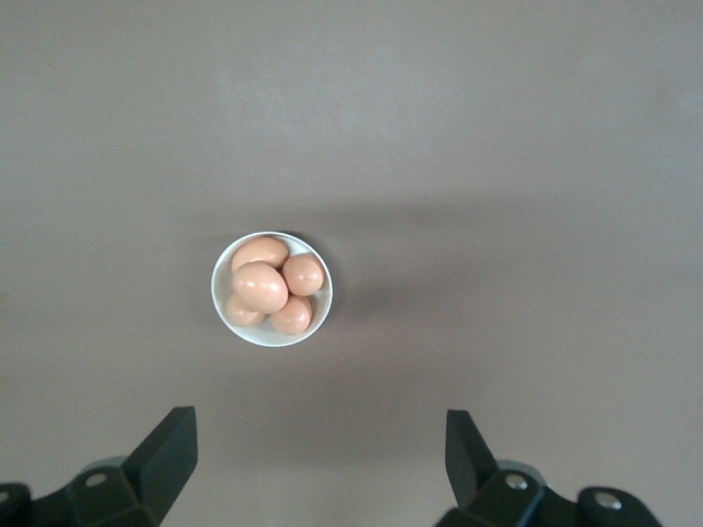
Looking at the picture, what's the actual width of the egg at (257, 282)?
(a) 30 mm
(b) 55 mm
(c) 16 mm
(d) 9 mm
b
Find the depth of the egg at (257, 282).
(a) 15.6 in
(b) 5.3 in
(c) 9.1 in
a
